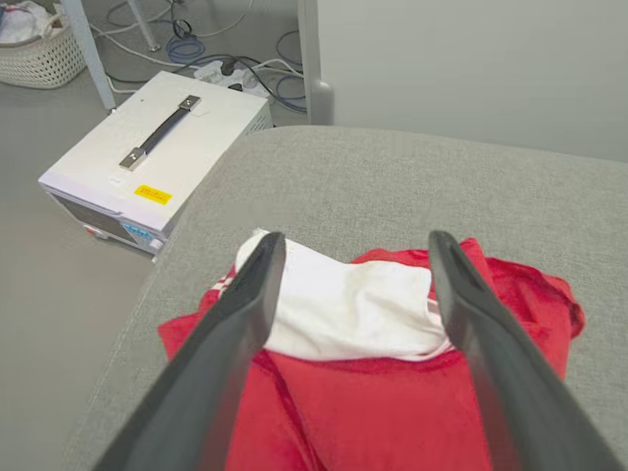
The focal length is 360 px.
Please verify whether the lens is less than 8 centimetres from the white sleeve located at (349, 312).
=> No.
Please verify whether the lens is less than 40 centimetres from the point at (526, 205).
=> Yes.
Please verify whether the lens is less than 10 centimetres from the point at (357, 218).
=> No.
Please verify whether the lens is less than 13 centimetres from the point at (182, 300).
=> No.
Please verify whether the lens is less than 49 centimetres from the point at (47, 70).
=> No.
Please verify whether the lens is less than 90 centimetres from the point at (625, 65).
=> Yes.
